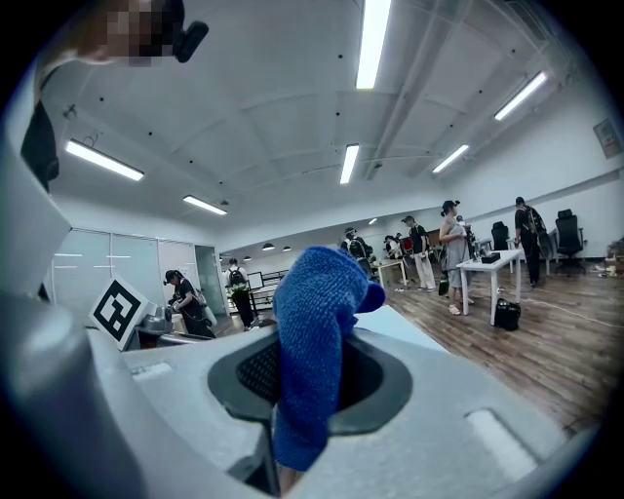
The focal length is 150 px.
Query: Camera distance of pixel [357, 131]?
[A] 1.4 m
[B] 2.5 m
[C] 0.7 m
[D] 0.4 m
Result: B
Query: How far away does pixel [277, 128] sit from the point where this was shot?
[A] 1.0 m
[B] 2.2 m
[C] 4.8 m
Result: B
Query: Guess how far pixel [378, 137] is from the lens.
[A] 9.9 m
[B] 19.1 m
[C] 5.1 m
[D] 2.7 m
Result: D
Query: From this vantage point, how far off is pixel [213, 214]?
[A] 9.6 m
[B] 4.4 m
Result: B
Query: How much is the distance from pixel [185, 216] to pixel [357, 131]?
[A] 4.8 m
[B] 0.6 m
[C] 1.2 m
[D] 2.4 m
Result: A
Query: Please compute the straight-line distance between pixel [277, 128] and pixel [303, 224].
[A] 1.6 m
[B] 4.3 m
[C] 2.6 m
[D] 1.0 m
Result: C
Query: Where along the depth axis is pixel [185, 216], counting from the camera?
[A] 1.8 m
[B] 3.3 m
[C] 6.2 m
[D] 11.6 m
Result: B
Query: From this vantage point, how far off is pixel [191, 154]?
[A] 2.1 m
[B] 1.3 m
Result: A
